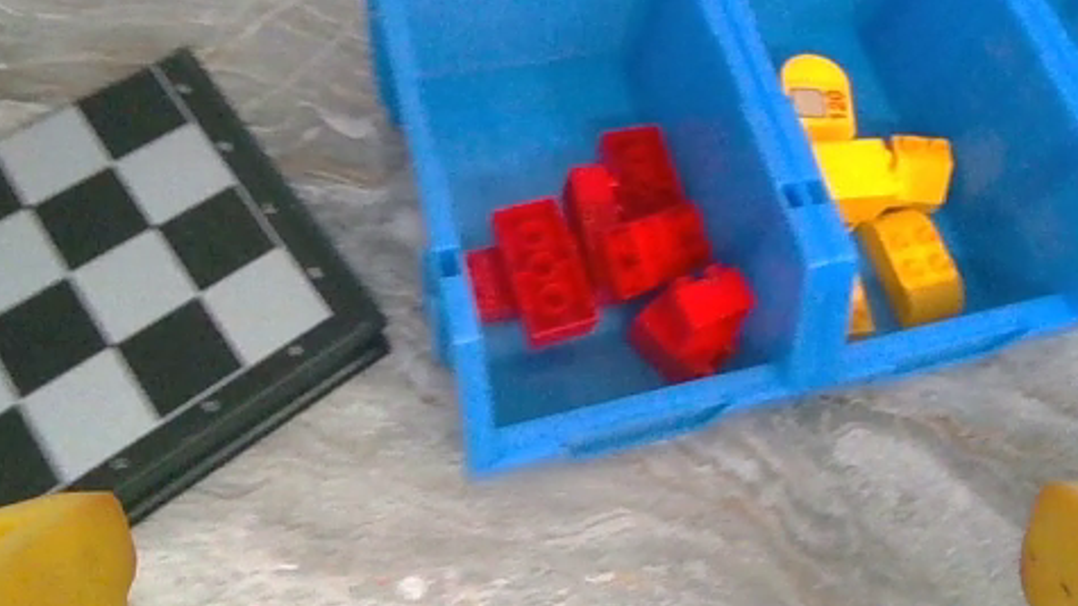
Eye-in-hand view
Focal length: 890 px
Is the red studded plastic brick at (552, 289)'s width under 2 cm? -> No
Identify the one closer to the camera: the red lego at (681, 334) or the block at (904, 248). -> red lego
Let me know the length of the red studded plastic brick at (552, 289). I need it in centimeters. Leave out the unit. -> 6.7
